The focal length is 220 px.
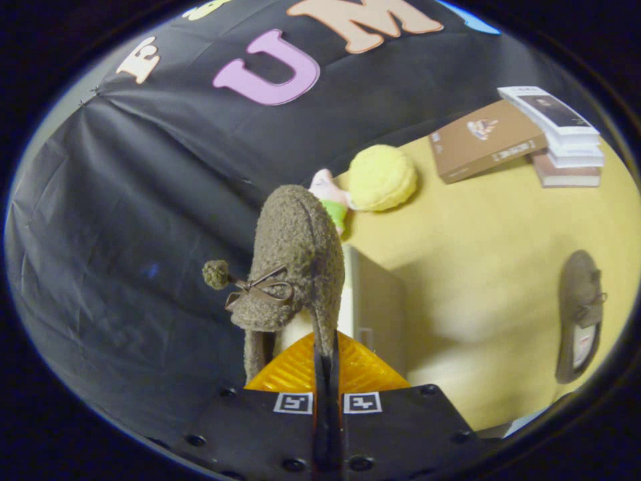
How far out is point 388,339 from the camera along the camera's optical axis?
263 mm

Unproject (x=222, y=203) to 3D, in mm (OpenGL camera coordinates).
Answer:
(-389, 170, -795)

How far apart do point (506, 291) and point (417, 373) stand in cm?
20.6

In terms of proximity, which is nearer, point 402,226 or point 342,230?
point 402,226

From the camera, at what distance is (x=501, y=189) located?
0.311 metres

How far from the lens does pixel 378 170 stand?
0.423 m

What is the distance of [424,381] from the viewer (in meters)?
0.247

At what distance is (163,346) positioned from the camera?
0.535 m

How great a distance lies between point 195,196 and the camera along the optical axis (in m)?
0.737

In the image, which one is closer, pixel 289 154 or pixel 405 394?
pixel 405 394

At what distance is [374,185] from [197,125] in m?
0.734

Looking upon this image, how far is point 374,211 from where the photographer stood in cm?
51.7

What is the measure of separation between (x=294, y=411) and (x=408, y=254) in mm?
394

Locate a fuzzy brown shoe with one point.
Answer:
(292,268)

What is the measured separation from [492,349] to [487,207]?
0.289m

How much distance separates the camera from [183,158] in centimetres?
68.5

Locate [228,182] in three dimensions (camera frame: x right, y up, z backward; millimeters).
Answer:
(-378, 272, -812)

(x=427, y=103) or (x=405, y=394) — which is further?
(x=427, y=103)

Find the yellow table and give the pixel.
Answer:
[499, 226]
